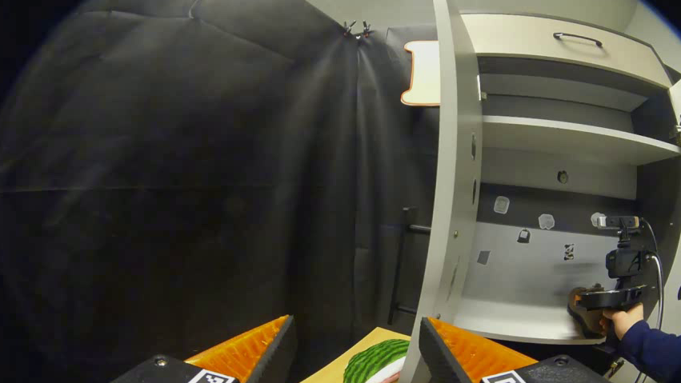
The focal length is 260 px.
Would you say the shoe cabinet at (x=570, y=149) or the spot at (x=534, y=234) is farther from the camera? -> spot at (x=534, y=234)
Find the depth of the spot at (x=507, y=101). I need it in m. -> 0.535
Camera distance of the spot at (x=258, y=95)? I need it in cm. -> 54.0
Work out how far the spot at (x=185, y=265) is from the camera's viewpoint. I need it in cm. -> 42.5
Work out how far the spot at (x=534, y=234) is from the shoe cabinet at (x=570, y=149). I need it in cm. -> 25.8
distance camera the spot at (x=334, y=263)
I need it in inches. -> 31.3
